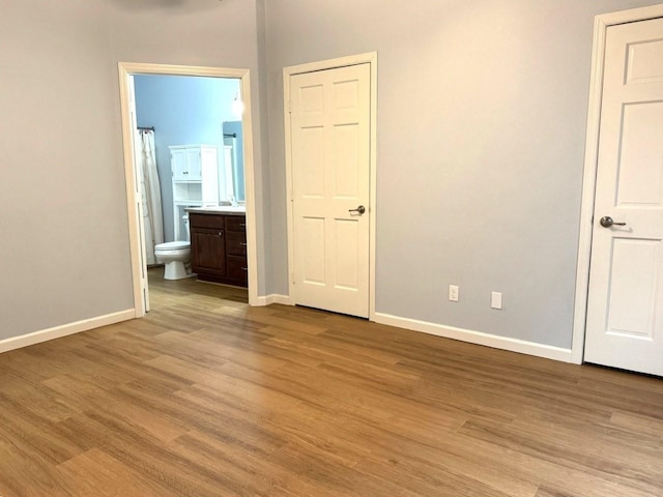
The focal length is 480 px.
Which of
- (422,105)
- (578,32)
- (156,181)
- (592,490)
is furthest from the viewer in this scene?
(156,181)

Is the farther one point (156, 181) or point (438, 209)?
point (156, 181)

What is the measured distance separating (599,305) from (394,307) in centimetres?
148

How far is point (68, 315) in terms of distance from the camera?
3.76 metres

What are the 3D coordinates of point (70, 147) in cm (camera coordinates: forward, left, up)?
(366, 198, 77)

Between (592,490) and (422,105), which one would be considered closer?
(592,490)

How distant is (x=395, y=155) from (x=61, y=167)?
2537 millimetres

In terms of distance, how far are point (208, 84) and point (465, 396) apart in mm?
5183

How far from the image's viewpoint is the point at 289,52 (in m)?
4.22

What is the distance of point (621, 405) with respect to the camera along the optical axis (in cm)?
258

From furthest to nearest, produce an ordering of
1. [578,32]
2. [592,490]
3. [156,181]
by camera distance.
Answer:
1. [156,181]
2. [578,32]
3. [592,490]

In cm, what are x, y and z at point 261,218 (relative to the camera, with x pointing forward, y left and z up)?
(450, 66, 28)

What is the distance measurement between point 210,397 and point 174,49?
289cm

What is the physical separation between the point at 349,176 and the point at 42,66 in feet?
7.91

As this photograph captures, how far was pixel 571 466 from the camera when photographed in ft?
6.71

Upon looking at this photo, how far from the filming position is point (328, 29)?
155 inches

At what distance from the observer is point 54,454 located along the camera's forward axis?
2.16 metres

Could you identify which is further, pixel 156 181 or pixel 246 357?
pixel 156 181

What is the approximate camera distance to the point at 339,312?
4277mm

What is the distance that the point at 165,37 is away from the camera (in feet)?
13.0

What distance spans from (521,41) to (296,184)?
215 cm

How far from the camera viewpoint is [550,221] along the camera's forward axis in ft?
10.3

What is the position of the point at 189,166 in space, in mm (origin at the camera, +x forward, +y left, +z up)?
(6203, 1840, 1064)
